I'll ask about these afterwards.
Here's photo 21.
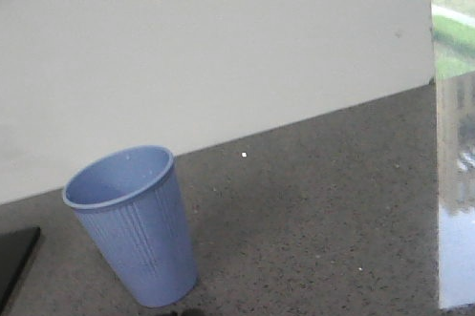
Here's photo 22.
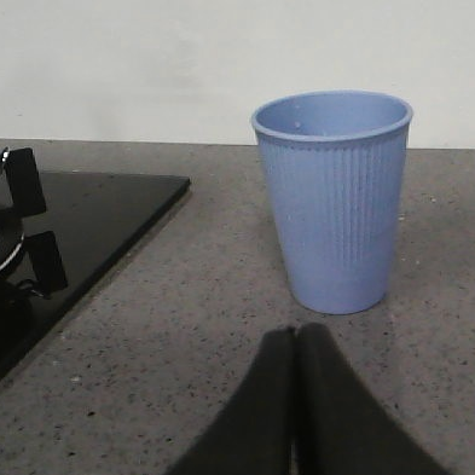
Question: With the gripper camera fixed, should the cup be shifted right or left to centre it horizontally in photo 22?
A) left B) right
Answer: A)

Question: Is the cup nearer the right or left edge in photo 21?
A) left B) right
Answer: A)

